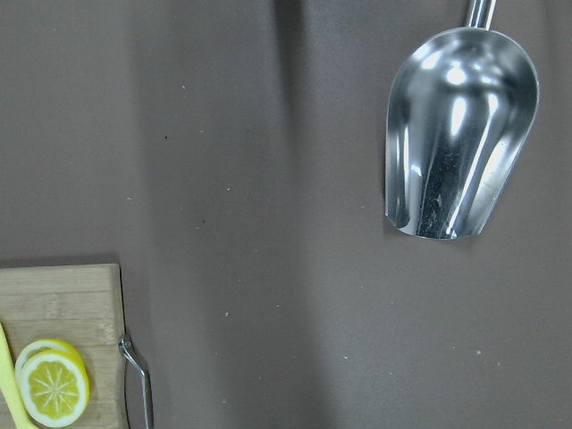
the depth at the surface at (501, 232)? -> Close to 319 millimetres.
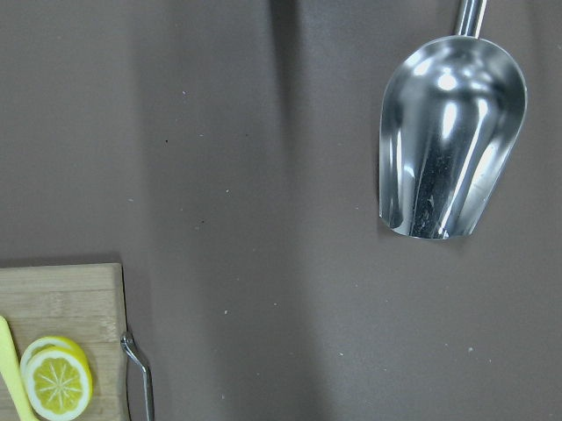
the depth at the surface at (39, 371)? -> Close to 332 millimetres.
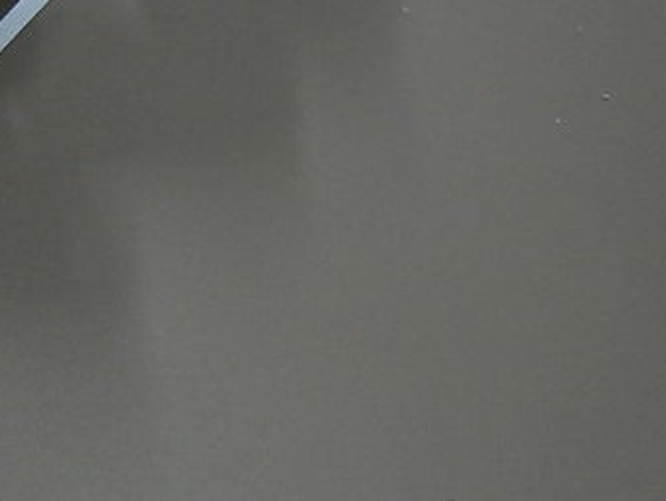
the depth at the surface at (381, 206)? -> Close to 374 millimetres.
